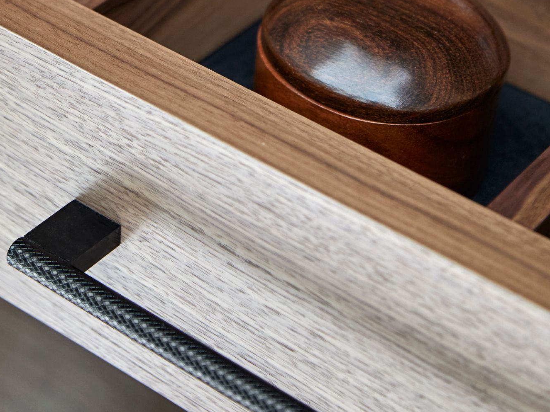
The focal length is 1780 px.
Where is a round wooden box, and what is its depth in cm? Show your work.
Position in the image: (388, 65)
Opposite edges: (269, 6), (492, 118)
Size in pixels = √((492 − 269)² + (118 − 6)²) = 250 px
Real size ≈ 8.2 cm
Depth = focal length × real size ÷ size in pixels = 1780 × 8.2 ÷ 250 = 58.4 cm
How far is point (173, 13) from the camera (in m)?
0.65
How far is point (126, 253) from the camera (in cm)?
56.7
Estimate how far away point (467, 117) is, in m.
0.58
